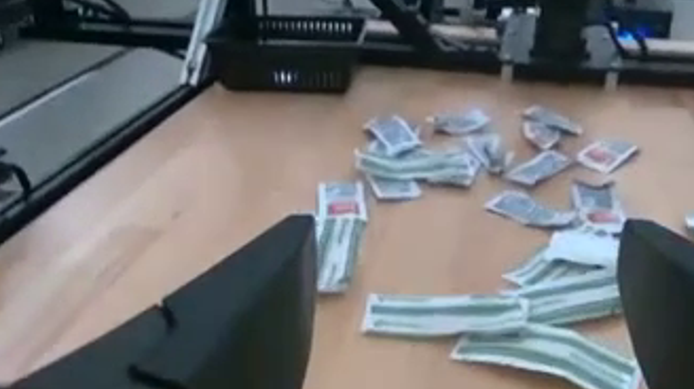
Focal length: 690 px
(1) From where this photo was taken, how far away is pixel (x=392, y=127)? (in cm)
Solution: I'd estimate 58.0 cm.
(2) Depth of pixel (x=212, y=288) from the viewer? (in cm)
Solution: 8.2 cm, roughly.
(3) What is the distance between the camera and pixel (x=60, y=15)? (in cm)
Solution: I'd say 84.5 cm.
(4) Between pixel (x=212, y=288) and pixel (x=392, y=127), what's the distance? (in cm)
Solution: 50.5 cm or so.
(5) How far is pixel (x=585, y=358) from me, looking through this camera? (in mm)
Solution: Estimated at 323 mm.
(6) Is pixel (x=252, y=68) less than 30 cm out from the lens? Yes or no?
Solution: no
